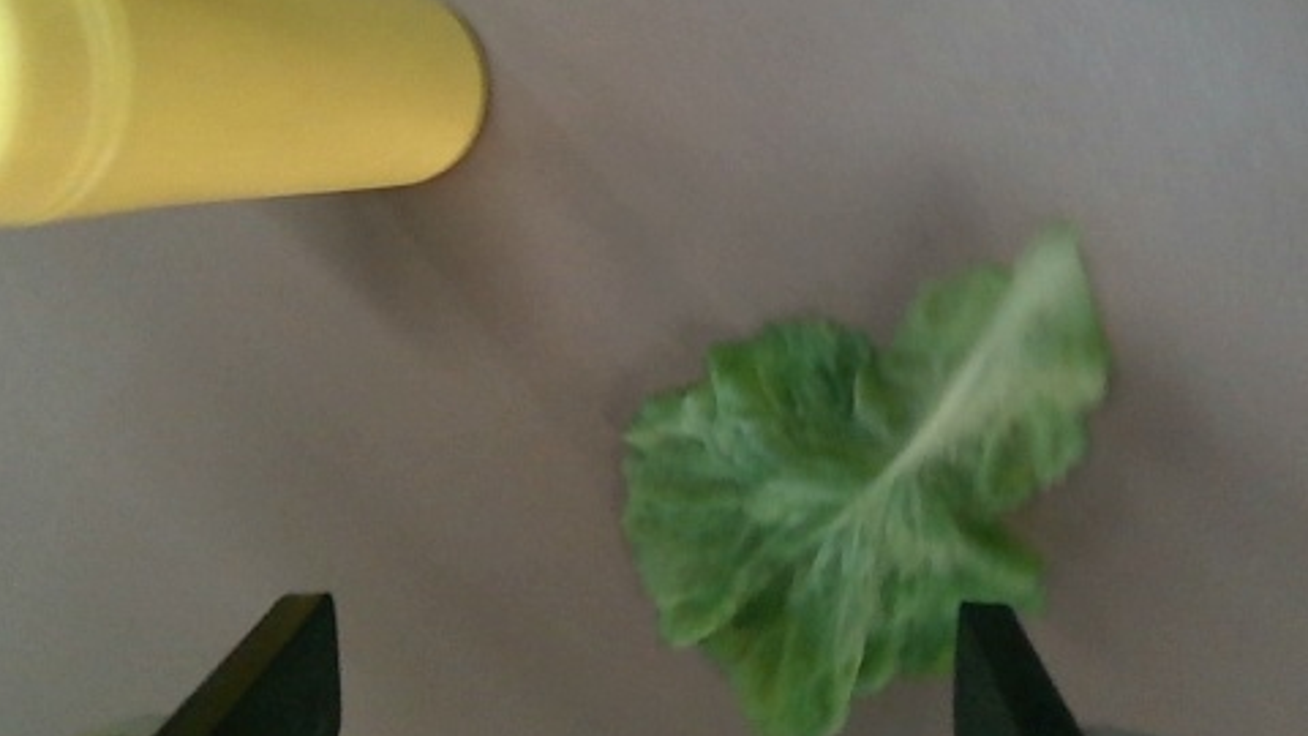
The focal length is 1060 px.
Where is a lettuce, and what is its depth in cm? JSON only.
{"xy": [824, 489], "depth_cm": 29.7}
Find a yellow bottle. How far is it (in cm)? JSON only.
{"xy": [25, 88], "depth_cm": 18.8}
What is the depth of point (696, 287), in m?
0.323
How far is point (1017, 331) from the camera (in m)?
0.263
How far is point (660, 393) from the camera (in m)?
0.328
